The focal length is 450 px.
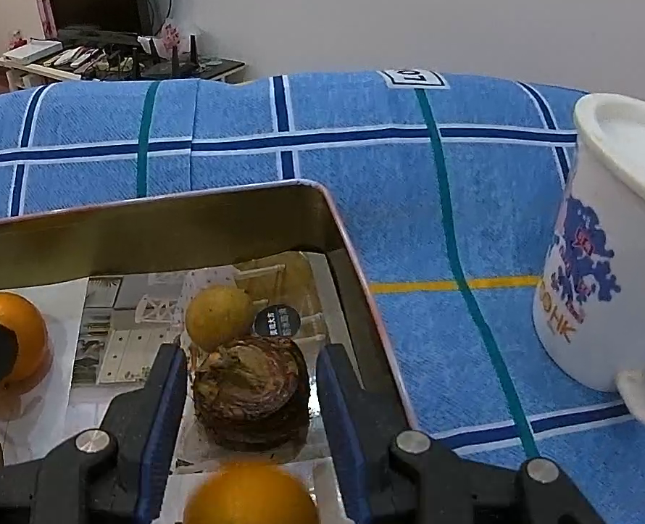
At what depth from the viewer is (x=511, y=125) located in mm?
226

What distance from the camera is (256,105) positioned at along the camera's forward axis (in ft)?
0.737

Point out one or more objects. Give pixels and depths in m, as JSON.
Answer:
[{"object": "blurred orange", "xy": [251, 518], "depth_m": 0.094}, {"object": "brown scaly fruit", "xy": [251, 391], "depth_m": 0.135}]

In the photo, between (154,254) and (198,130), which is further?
(198,130)

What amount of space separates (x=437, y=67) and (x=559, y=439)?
1089 mm

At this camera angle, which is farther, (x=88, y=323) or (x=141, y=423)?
(x=88, y=323)

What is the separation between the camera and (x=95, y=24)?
1510 mm

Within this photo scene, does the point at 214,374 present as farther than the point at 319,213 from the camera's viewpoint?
No

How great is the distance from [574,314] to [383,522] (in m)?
0.128

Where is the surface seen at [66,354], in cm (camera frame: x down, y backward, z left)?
(4.1, -16.2, 10.6)

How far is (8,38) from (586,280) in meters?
3.665

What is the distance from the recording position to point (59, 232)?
0.556ft

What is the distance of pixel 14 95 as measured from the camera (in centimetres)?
22.1

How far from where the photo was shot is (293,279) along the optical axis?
0.198m

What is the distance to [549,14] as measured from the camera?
802mm

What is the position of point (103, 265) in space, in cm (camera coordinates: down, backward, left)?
(0.2, -18.9, 10.1)

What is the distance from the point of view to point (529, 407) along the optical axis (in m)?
0.157

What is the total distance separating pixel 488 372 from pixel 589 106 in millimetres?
113
